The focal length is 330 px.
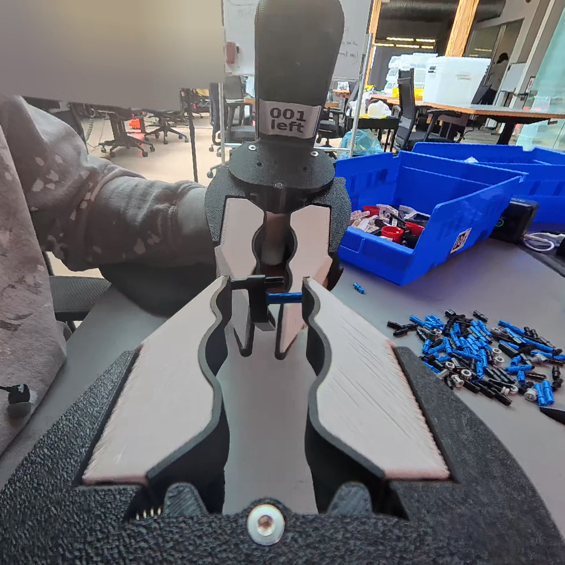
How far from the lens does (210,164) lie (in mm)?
4199

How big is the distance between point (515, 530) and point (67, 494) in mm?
78

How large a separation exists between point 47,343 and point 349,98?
11.259 feet

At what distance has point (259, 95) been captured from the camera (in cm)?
21.3

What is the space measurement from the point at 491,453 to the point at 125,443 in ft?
0.245

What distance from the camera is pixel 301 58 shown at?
18.8 centimetres

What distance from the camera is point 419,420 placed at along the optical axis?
0.072m

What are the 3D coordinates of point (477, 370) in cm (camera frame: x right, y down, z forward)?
(16.6, 7.7, 28.2)

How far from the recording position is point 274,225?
0.233 m

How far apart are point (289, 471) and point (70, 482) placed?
6.55 inches

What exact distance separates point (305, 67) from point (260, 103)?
0.038 m

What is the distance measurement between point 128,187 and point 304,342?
0.238 metres

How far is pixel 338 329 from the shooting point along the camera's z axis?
0.102m

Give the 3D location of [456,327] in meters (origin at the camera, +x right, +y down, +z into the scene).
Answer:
(0.171, 0.047, 0.331)

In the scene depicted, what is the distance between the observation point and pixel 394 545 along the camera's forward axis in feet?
0.152

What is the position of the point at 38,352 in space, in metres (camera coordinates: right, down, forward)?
(-0.186, 0.054, 0.238)

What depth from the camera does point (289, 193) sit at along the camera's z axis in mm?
220

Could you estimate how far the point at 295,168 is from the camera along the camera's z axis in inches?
9.05
